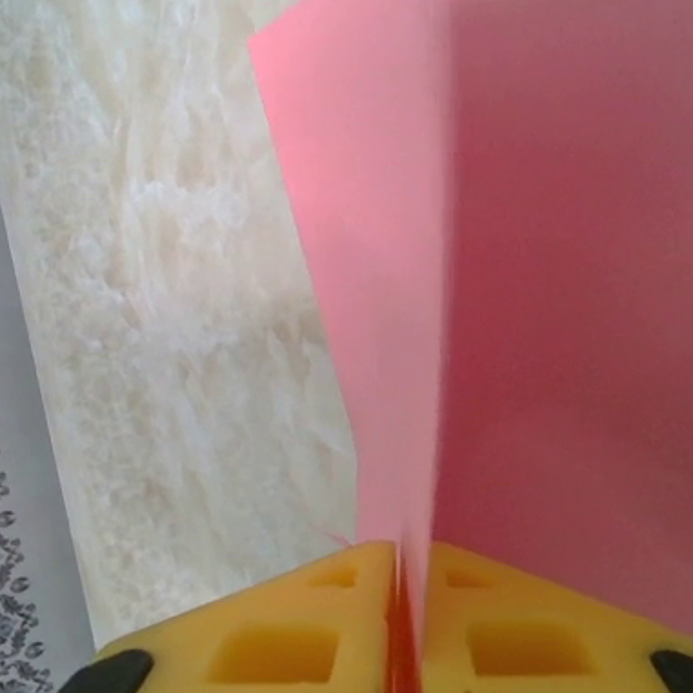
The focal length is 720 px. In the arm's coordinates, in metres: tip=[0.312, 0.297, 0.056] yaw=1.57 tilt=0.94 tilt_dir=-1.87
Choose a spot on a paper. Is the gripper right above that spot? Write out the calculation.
Paper: pixel (542, 191)
Spot straight below the gripper: (612, 482)
Gap right in the picture: about -0.015 m
Gap up in the picture: about 0.047 m
Picture right, in the arm's axes = (cos(yaw), sin(yaw)) = (cos(1.57), sin(1.57)) = (0.001, 1.000)
Picture up, in the arm's axes = (-sin(yaw), cos(yaw)) = (-1.000, 0.001)
Move = gap right * picture right + gap up * picture up = -0.015 * (0.001, 1.000) + 0.047 * (-1.000, 0.001) = (-0.047, -0.015) m
Target = tip + move = (0.312, 0.297) + (-0.047, -0.015) = (0.265, 0.282) m
Distance to move = sqrt((-0.047)^2 + (-0.015)^2) = 0.049 m
Lined up (within 0.02 m)? 0.049 >= 0.02, so no
